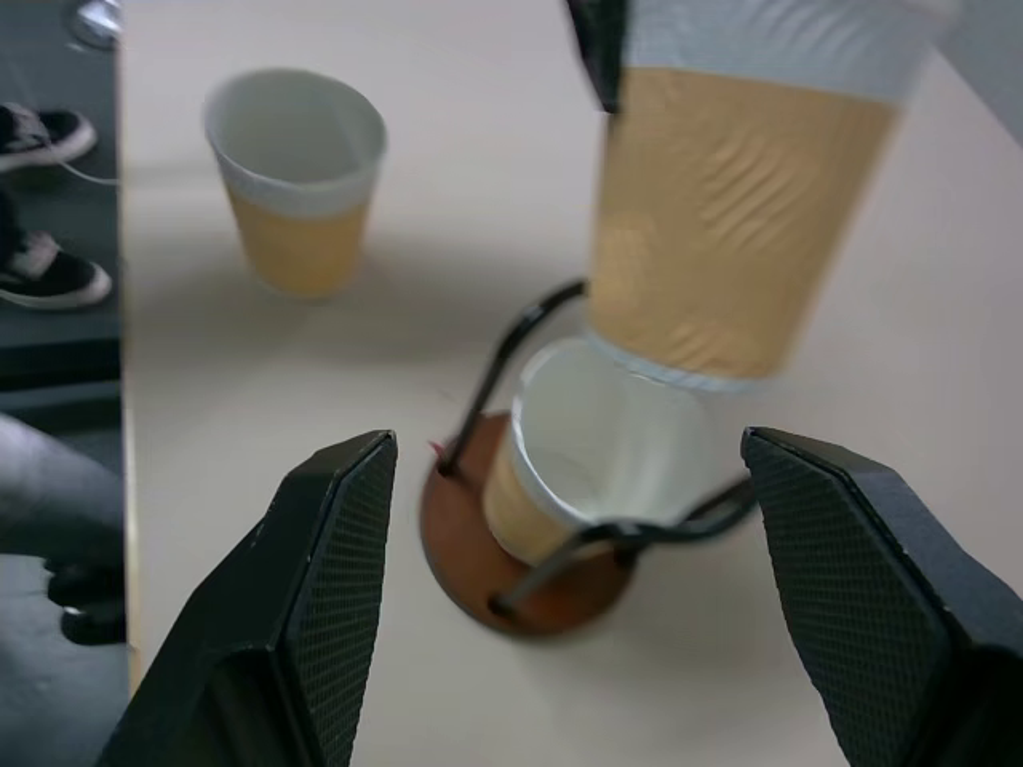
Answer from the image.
Q: Actual length of the paper cup @ x=296, y=136, please. Measure in metres. Answer in JSON.
A: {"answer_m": 0.100}
Q: Hey, how wide's the paper cup @ x=296, y=136, in metres? Answer in JSON.
A: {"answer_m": 0.068}
Q: So how far away from us is the paper cup @ x=296, y=136 in this picture, in metres? Answer in JSON.
A: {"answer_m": 0.295}
